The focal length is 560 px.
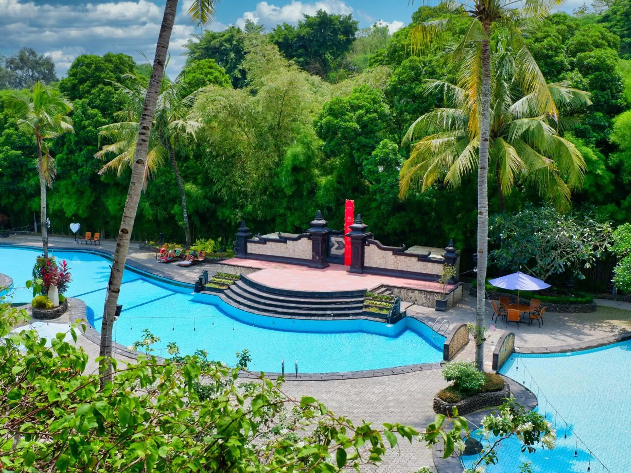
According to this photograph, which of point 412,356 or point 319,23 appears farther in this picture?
point 319,23

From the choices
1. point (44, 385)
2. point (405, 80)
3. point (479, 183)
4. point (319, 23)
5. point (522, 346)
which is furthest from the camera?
point (319, 23)

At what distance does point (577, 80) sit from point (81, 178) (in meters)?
24.2

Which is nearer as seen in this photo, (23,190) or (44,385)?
(44,385)

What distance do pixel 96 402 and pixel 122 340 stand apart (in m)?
14.2

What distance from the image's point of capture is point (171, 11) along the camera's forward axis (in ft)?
25.6

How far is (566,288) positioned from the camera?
66.4 ft

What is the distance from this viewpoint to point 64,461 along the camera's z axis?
307 cm

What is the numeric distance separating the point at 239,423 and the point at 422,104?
1914 cm

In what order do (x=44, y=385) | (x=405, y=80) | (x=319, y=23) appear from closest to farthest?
(x=44, y=385)
(x=405, y=80)
(x=319, y=23)

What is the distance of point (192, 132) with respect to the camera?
24.5 meters

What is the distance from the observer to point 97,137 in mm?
29008

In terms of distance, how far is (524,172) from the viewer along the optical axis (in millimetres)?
17911

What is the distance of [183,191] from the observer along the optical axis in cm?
2594

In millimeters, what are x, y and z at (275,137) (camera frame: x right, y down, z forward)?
(-1803, -4461, 25003)

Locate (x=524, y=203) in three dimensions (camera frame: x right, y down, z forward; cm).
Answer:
(744, -118, 1987)

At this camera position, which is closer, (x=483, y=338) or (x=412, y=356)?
(x=483, y=338)

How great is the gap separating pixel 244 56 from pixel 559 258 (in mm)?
32293

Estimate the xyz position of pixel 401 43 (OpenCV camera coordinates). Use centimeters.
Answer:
(358, -807, 2321)

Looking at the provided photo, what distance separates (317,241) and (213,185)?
23.6 ft

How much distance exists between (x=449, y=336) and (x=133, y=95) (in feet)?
56.6

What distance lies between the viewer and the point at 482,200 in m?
11.6

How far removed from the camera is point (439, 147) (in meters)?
18.4
